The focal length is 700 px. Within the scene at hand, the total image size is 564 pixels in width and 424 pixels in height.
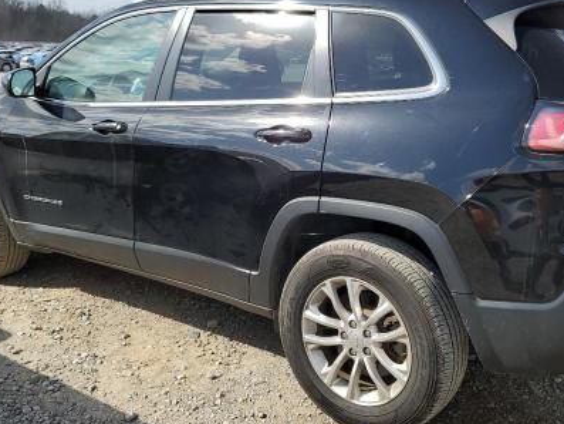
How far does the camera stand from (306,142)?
285 cm

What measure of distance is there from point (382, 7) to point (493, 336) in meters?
1.36

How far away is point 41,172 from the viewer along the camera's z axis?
4.00 meters

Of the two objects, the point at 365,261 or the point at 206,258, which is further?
the point at 206,258

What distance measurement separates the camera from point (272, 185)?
2.96 metres

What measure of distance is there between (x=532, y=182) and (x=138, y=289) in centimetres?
282

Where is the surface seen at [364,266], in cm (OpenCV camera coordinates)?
(32, 21, 270)

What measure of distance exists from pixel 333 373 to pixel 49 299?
7.10ft

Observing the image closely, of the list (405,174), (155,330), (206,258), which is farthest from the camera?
(155,330)

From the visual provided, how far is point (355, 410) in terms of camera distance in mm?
2845

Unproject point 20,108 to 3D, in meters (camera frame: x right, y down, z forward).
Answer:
(-1.52, -0.60, 4.14)

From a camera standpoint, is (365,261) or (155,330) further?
(155,330)

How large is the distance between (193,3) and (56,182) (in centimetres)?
127

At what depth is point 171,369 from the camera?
11.4ft

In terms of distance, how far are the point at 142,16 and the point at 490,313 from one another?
2391 mm

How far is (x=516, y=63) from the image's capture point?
2440 mm

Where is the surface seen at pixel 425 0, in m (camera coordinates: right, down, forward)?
(0.57, -0.83, 2.70)

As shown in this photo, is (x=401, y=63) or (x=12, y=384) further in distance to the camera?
(x=12, y=384)

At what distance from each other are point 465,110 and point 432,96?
0.51ft

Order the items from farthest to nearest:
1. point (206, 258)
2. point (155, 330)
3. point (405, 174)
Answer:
point (155, 330), point (206, 258), point (405, 174)

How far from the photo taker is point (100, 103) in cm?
375

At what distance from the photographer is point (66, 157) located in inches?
151

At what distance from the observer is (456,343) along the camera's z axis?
2574mm
